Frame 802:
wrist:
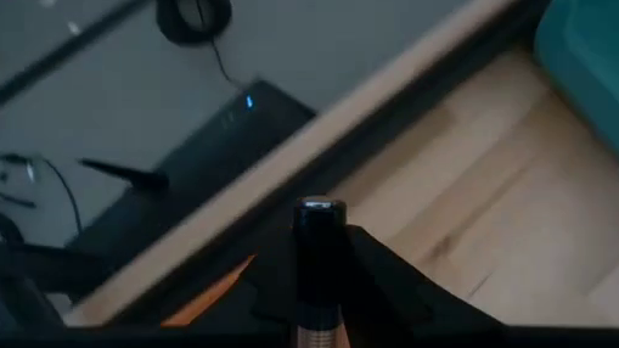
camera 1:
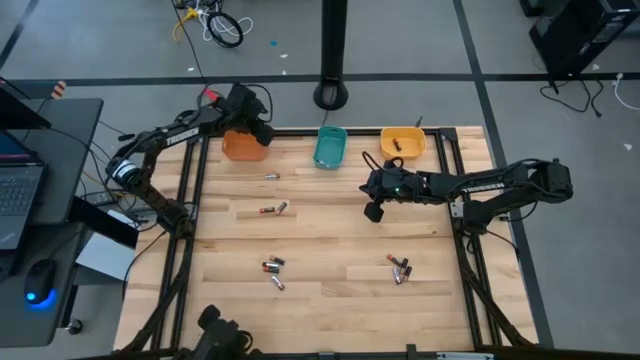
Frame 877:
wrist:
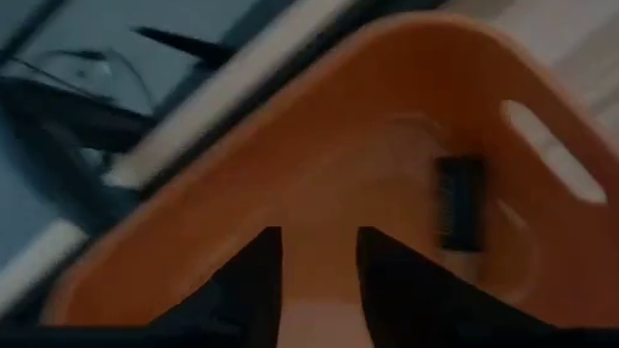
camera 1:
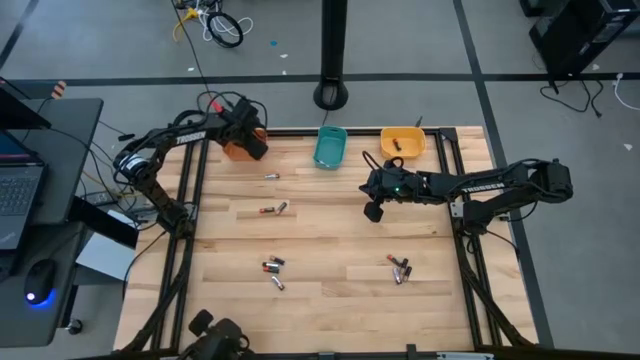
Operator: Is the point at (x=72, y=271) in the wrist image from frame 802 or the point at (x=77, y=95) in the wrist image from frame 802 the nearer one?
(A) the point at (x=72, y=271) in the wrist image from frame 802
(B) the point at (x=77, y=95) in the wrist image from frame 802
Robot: (A) the point at (x=72, y=271) in the wrist image from frame 802
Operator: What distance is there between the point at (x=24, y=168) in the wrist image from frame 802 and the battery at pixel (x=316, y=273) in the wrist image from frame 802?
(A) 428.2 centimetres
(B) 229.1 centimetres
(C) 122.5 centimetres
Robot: (C) 122.5 centimetres
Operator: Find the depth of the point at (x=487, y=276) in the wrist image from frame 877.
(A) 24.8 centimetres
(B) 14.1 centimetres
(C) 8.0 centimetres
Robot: (B) 14.1 centimetres
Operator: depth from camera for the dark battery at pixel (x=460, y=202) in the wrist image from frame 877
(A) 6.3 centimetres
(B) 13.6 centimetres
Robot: (B) 13.6 centimetres
